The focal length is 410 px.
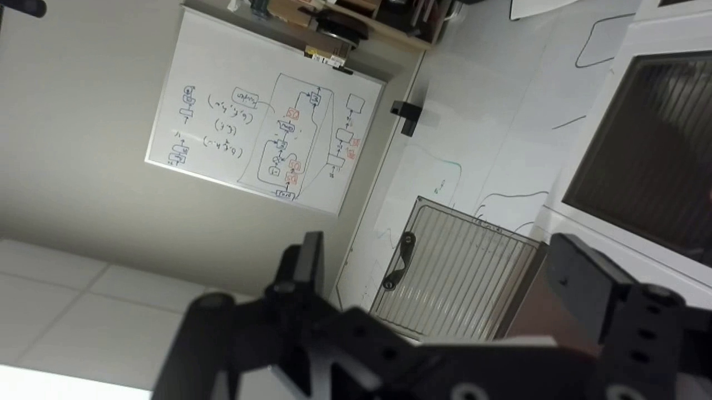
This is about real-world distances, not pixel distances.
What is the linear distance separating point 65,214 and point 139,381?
4.470 feet

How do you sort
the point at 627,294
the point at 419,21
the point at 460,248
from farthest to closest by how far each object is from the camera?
1. the point at 419,21
2. the point at 460,248
3. the point at 627,294

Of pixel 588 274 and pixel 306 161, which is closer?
pixel 588 274

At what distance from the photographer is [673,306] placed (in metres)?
0.11

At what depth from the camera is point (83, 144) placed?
2.59 metres

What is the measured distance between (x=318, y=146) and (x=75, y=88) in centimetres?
150.6

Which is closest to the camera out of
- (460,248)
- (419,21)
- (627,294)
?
(627,294)

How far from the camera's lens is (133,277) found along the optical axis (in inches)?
110.58

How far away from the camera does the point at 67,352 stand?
2.08 m

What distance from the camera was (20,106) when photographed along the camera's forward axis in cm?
247.5

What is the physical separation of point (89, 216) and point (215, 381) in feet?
10.52

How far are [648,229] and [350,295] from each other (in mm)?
2370

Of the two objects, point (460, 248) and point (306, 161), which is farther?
point (306, 161)

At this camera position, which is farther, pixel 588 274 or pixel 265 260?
pixel 265 260

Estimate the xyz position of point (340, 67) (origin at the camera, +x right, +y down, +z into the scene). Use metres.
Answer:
(-0.095, -0.847, 2.595)

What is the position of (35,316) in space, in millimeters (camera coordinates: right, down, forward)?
(-1743, 634, 2227)

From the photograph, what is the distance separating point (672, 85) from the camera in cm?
45.1

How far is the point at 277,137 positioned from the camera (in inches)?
107.82

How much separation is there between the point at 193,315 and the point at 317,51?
235.0cm

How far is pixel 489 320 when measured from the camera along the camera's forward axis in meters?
0.61

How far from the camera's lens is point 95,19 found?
2.36 meters

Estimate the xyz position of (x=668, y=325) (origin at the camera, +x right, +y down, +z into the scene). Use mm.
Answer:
(73, 29, 95)

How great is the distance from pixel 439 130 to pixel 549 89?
76.2 centimetres
